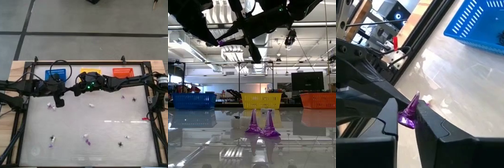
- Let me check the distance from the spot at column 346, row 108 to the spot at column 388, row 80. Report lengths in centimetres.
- From the spot at column 346, row 108 to the spot at column 388, row 80 it is 35.0 centimetres.
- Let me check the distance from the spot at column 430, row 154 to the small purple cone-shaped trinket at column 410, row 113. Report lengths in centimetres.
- From the spot at column 430, row 154 to the small purple cone-shaped trinket at column 410, row 113 it is 3.2 centimetres.
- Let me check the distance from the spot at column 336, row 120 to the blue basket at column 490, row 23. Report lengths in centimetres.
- From the spot at column 336, row 120 to the blue basket at column 490, row 23 it is 33.6 centimetres.
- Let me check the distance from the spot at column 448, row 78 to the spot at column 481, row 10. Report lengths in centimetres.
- From the spot at column 448, row 78 to the spot at column 481, row 10 it is 16.1 centimetres.
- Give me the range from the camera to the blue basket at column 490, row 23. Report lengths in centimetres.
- Looking through the camera, the blue basket at column 490, row 23 is about 33.1 centimetres away.
